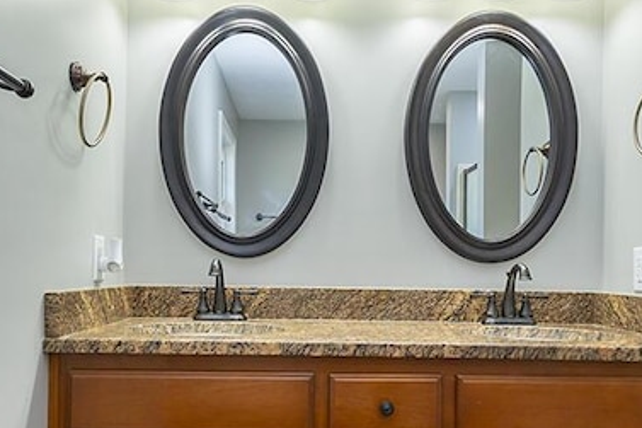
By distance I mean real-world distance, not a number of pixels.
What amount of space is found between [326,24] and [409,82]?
33 centimetres

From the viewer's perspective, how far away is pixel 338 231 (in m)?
2.00

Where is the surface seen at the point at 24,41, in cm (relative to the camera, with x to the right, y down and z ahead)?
(-63, -37, 138)

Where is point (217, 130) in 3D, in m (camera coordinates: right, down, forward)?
(-0.34, -0.27, 2.06)

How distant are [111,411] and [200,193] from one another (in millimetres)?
800

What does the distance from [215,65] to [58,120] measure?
2.08 feet

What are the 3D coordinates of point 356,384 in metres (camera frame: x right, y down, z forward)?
(0.09, 0.40, 1.41)

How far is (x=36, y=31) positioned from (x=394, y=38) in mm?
1068

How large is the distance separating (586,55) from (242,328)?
141cm

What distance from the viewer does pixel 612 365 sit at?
136 centimetres

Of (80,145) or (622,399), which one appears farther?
(80,145)

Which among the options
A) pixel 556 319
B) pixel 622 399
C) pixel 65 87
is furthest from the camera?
pixel 556 319

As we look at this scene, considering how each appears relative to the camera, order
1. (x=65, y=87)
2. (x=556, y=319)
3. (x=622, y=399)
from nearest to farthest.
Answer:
(x=622, y=399), (x=65, y=87), (x=556, y=319)

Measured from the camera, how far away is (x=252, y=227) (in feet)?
6.59

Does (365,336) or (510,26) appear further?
(510,26)

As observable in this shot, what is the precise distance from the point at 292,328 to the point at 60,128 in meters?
0.80

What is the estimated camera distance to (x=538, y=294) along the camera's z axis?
75.1 inches

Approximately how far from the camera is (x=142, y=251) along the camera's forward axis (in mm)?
2030

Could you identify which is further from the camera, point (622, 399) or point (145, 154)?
point (145, 154)

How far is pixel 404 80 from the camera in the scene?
2.02 m

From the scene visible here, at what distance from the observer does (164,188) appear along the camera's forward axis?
205 centimetres

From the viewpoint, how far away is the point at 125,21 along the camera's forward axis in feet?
6.79

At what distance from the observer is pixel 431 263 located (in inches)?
77.5
